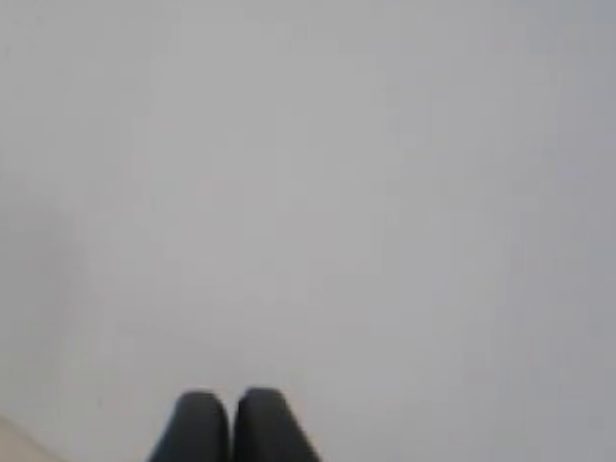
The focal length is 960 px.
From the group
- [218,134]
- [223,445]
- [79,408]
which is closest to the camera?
[223,445]

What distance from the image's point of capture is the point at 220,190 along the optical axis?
656 millimetres

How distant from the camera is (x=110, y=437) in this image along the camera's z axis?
2.487 ft

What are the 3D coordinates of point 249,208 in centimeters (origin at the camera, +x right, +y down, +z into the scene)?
(-4.0, -1.5, 65.4)

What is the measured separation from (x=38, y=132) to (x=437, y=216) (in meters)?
0.29

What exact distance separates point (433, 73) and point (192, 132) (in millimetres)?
168

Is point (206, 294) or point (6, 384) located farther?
point (6, 384)

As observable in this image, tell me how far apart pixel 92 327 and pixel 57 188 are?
0.11 meters

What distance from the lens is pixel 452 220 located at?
2.009ft

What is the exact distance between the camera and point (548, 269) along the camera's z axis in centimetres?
60.5

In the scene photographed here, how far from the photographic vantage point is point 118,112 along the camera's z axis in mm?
660

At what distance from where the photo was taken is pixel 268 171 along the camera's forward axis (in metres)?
0.64

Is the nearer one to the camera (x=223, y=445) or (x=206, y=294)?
(x=223, y=445)

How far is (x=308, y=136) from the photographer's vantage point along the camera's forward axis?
0.62 m

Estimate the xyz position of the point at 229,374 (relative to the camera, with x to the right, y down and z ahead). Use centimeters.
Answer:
(-5.7, 10.5, 70.4)

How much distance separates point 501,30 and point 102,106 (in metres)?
0.28

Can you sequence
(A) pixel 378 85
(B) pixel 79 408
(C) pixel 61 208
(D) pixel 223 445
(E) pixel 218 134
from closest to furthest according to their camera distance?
(D) pixel 223 445 < (A) pixel 378 85 < (E) pixel 218 134 < (C) pixel 61 208 < (B) pixel 79 408

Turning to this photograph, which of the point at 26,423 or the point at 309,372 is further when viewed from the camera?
the point at 26,423

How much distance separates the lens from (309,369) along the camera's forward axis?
68.2cm

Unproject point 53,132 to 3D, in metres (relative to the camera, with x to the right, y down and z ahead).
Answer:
(-0.183, -0.071, 0.682)

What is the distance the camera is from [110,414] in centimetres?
75.0

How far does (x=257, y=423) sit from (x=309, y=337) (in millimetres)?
569

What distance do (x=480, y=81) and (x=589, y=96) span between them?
0.202 feet
